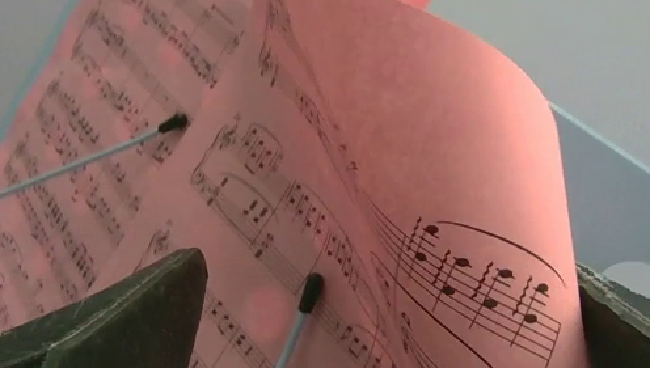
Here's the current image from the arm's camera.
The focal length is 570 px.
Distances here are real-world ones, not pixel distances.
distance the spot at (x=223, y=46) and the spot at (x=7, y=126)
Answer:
around 17.9 centimeters
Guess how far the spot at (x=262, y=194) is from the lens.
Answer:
around 22.0 centimeters
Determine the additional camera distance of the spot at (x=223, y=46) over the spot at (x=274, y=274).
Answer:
around 3.4 centimeters
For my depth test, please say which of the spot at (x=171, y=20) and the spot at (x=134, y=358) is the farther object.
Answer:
the spot at (x=171, y=20)
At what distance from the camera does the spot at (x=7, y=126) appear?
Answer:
around 34.9 centimeters
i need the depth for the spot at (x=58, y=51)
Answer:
around 32.6 centimeters
